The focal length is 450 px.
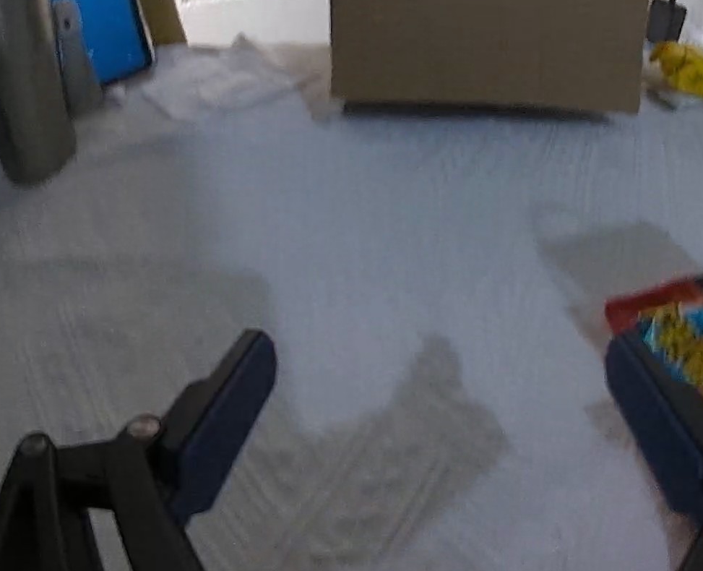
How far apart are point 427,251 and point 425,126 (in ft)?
0.44

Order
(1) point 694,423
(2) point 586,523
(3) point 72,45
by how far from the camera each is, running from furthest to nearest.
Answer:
(3) point 72,45, (2) point 586,523, (1) point 694,423

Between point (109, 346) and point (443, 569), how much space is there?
6.75 inches

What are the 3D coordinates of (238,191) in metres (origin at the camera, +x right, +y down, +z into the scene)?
(-0.072, -0.056, 0.268)

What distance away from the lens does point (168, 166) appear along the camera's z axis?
287mm

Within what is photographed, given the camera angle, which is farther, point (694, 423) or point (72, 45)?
point (72, 45)

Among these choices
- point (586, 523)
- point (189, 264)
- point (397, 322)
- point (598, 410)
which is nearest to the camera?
point (586, 523)

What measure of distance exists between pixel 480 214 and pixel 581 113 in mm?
193

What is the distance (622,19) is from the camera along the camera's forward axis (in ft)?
0.84

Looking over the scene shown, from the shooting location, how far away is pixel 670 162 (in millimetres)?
284

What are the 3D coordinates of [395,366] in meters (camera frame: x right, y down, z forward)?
(0.018, 0.035, 0.188)

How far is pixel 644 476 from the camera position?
0.14 metres

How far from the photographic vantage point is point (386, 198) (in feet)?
0.86

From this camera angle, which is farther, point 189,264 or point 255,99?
point 255,99

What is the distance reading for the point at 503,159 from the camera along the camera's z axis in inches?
11.36

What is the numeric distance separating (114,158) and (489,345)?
0.955 feet

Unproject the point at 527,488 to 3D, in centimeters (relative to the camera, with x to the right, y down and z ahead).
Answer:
(6.2, 8.0, 14.7)

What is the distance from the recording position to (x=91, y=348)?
0.628 ft

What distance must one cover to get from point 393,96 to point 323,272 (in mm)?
147

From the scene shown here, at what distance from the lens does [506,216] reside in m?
0.25

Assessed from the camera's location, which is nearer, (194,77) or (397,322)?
(397,322)

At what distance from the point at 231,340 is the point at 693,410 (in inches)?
7.01

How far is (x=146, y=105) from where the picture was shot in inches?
13.72
